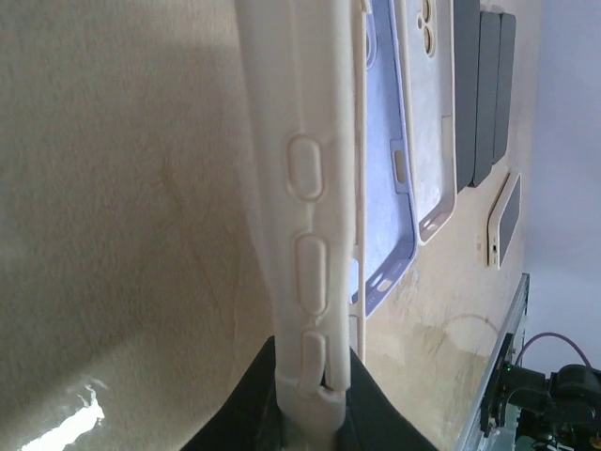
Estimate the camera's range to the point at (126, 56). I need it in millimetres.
87 millimetres.

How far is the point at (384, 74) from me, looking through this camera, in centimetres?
Depth: 18 centimetres.

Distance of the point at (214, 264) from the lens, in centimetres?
It's 11 centimetres away.

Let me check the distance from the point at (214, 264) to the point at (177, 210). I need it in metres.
About 0.02 metres.

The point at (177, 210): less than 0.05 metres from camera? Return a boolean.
False

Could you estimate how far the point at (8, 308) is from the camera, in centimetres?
The depth is 7 centimetres.

